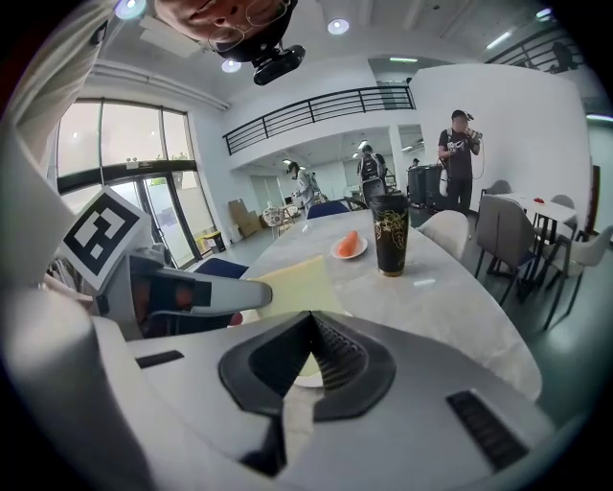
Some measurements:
1. The surface at column 391, row 129 or the surface at column 322, row 152: which one is farther away from the camera?
surface at column 322, row 152
2. What's the camera depth reading for the surface at column 350, row 161 in feet? Digits only.
17.6
3. How far into the scene is the surface at column 278, row 241, counting from the camera in feet? Digits only.
2.5
4. How far is the surface at column 237, row 195 from me, looking through this camera in feet? Digits only.
14.6
5. Check whether the surface at column 229, row 267 lies at a greater depth than the surface at column 205, row 170. Reply YES or NO.
NO
